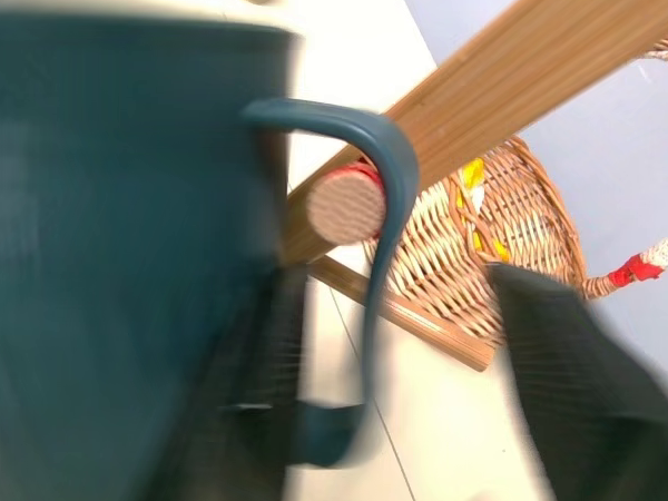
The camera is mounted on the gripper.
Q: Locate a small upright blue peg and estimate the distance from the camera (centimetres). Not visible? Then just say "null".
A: null
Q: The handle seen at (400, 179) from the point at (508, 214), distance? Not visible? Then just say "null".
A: It comes to 33.2 cm.
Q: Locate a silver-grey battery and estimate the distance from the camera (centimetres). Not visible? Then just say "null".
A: null
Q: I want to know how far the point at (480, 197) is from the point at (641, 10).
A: My estimate is 29.8 cm.
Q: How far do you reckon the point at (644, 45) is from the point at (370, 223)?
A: It's about 6.2 cm.
